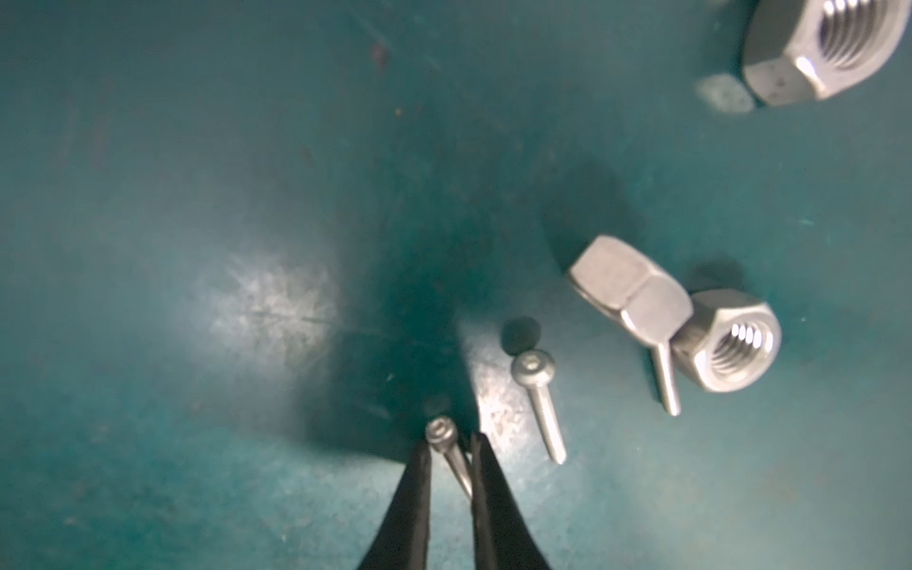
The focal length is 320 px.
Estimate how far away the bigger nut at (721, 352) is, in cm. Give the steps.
True span ≈ 2.4 cm
Opposite edges: (705, 389), (747, 295)
Apparent span = √((747 − 705)² + (389 − 295)²) = 103 px
Distance from the camera = focal length × true span / apparent span = 320 × 2.4 / 103 = 7.5 cm
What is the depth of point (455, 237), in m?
0.076
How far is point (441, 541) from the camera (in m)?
0.104
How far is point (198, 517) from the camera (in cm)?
9.1
